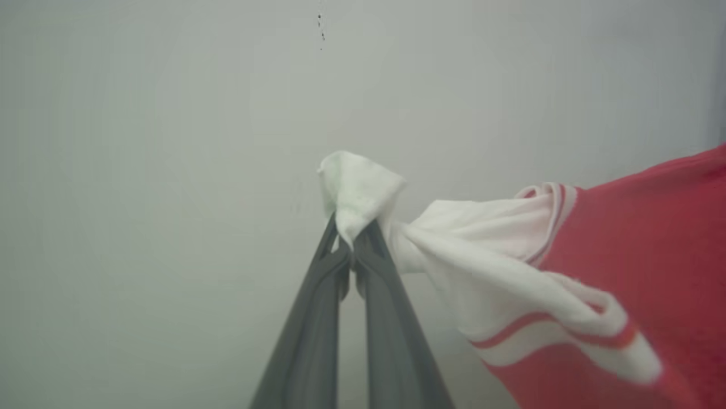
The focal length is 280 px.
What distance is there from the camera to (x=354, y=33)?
44.9 centimetres

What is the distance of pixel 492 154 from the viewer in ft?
1.66

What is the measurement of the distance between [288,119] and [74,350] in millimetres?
499

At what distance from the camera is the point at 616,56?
512 mm

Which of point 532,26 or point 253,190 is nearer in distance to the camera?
point 253,190

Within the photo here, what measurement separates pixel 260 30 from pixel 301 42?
6.2 centimetres

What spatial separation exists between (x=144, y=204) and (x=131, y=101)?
0.15m

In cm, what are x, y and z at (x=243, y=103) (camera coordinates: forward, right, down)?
(42.4, -18.2, -13.9)

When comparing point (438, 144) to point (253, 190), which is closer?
point (253, 190)

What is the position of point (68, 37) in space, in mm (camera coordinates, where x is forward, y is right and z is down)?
(356, -404, -214)

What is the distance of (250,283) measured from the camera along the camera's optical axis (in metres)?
0.45

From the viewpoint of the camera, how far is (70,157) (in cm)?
37.2

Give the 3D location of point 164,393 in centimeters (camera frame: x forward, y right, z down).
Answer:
(44.8, -33.4, 33.9)

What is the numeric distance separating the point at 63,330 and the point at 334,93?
563 millimetres

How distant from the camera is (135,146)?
1.293 feet

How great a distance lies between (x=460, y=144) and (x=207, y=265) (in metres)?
0.47

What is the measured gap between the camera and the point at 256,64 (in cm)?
42.2

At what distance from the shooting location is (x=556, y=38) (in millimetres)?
493

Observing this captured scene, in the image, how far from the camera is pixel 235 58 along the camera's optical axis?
0.41 metres

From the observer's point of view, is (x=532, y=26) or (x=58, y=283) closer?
(x=58, y=283)

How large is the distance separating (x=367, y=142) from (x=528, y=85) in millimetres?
313
